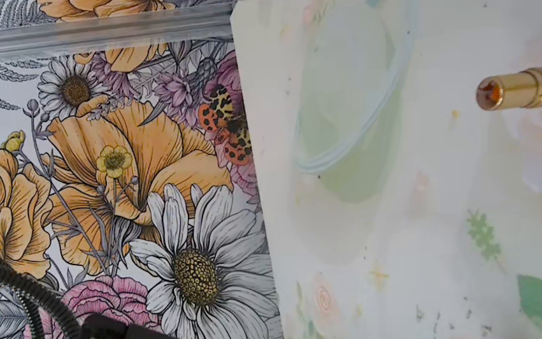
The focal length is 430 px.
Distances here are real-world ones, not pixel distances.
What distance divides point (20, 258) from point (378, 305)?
58.8 centimetres

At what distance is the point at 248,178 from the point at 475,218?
1.718 ft

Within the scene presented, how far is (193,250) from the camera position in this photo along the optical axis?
78.6 cm

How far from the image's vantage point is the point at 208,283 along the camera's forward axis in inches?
30.93

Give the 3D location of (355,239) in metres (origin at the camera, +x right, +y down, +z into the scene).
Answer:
(0.086, 0.075, 0.511)

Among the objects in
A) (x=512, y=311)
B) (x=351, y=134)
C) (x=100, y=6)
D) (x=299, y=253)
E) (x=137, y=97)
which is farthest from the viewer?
(x=137, y=97)

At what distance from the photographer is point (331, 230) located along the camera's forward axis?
55.8 cm

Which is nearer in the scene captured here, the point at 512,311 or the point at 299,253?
the point at 512,311

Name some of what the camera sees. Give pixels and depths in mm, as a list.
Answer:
- uncapped lipstick (536, 85): 265 mm

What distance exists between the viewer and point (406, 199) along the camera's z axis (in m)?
0.423

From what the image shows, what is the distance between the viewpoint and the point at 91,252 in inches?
28.45

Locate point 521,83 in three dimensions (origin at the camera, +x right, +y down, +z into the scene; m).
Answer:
(0.122, -0.039, 0.262)

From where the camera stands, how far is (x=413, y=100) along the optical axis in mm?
401

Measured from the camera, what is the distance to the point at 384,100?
1.425ft

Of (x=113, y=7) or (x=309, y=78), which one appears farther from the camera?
(x=113, y=7)

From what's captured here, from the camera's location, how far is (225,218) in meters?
0.817

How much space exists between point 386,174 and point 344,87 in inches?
3.97

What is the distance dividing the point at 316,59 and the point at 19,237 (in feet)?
1.861
